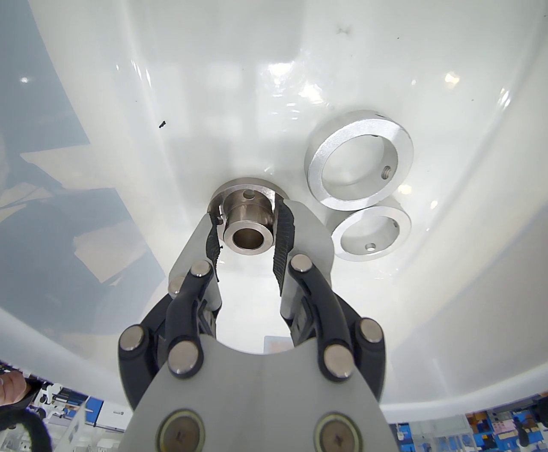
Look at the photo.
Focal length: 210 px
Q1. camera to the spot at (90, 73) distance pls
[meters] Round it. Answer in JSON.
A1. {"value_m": 0.09}

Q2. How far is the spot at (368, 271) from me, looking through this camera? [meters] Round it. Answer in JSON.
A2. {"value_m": 0.18}

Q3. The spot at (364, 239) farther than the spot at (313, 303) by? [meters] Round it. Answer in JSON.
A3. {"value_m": 0.07}

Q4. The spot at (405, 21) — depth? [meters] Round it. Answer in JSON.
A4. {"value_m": 0.07}

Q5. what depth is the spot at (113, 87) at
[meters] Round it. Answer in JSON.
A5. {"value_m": 0.09}

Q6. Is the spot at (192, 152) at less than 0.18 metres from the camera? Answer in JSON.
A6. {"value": true}

